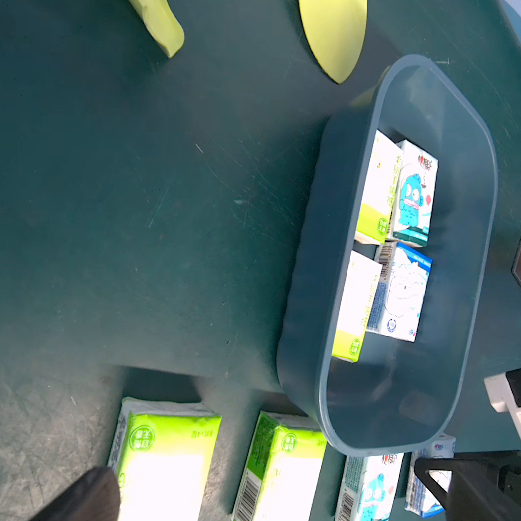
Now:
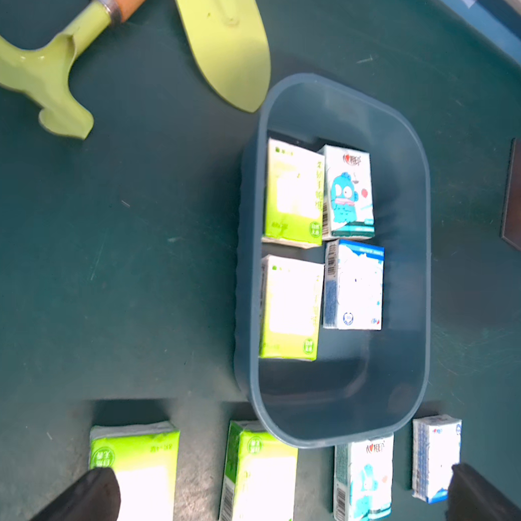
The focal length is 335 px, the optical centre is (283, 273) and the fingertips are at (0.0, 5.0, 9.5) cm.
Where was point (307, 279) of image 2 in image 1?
[368, 278]
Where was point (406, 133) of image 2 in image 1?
[486, 151]
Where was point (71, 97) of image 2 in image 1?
[165, 2]
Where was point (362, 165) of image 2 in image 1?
[431, 171]
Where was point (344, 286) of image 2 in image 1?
[394, 292]
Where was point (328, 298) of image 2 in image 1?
[375, 300]
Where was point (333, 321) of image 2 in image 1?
[377, 325]
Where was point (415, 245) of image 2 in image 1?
[457, 263]
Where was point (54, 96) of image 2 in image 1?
out of view
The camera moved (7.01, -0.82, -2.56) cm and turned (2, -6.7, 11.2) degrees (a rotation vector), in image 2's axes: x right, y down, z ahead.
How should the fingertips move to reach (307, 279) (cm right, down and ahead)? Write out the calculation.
In image 1: (368, 278)
Lens distortion: small
Corrected for the turn = (368, 278) rotated by (-2, 6.7, -11.2) degrees = (411, 269)
Parallax in x = 411 - 307 = 104 px
Pixels from centre = 411 - 283 = 128 px
Depth = (focal length * move right - pixels from centre * move ahead) / parallax = (335 * 7.01 - 128 * (-2.56)) / 104 = (2348.35 - (-327.68)) / 104 = 2676.03 / 104 = 25.7 cm
Right of the camera = (x - centre x) * depth / focal length = (307 - 283) * 25.7 / 335 = 1.8 cm
Down from the camera = (y - centre y) * depth / focal length = (279 - 273) * 25.7 / 335 = 0.5 cm
Offset = (right, down, depth) - fingertips = (1.8, 0.5, 25.7) - (0.0, 5.0, 9.5) = (1.8, -4.5, 16.2) cm
Between the fingers? no
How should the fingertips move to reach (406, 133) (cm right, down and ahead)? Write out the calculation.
In image 1: (486, 151)
Lens distortion: small
Corrected for the turn = (486, 151) rotated by (-2, 6.7, -11.2) degrees = (511, 112)
Parallax in x = 511 - 406 = 105 px
Pixels from centre = 511 - 283 = 228 px
Depth = (focal length * move right - pixels from centre * move ahead) / parallax = (335 * 7.01 - 228 * (-2.56)) / 105 = (2348.35 - (-583.68)) / 105 = 2932.03 / 105 = 27.9 cm
Right of the camera: about 10.2 cm
Down from the camera: about -10.9 cm
Offset = (right, down, depth) - fingertips = (10.2, -10.9, 27.9) - (0.0, 5.0, 9.5) = (10.2, -15.9, 18.4) cm
Between the fingers? no
